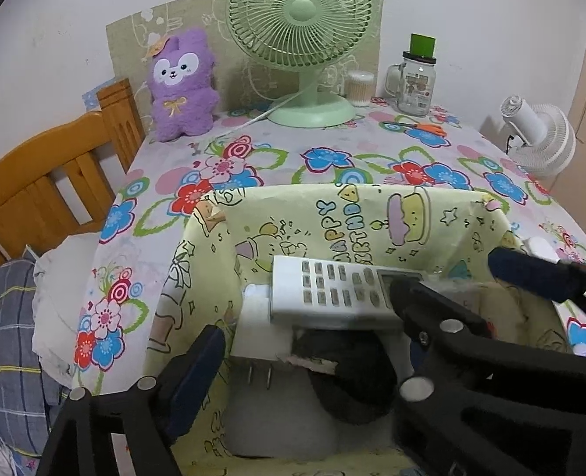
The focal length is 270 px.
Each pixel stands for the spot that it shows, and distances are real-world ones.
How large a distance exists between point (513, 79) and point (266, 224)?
100.9 centimetres

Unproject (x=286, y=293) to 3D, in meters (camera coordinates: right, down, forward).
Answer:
(-0.004, 0.033, 0.159)

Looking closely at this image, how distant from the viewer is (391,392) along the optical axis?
0.448 ft

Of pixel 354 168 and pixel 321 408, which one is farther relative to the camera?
pixel 354 168

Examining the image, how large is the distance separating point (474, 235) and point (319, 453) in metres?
0.18

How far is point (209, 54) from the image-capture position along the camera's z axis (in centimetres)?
40.5

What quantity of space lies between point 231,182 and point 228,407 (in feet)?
0.87

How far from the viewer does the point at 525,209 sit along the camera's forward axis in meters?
0.28

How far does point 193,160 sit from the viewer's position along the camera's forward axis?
389mm

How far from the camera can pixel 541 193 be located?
31.2cm

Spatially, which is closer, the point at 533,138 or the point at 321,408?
the point at 321,408

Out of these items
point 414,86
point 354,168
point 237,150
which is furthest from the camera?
point 414,86

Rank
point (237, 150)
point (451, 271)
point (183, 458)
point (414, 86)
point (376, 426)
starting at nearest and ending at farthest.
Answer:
point (183, 458) < point (376, 426) < point (451, 271) < point (237, 150) < point (414, 86)

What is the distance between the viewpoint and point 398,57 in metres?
0.52

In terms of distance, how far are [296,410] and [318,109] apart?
0.47m

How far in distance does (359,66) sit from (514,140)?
521 mm

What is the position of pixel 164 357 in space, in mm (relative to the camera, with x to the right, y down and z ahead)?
(-53, 47, 93)

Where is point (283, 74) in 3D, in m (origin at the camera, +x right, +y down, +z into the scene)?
(-0.028, -0.359, 0.516)

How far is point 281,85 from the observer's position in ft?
1.75

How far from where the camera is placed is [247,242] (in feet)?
0.58

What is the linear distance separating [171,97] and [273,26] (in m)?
0.22

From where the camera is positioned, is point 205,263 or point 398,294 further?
point 205,263

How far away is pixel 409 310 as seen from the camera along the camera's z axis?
0.09 metres
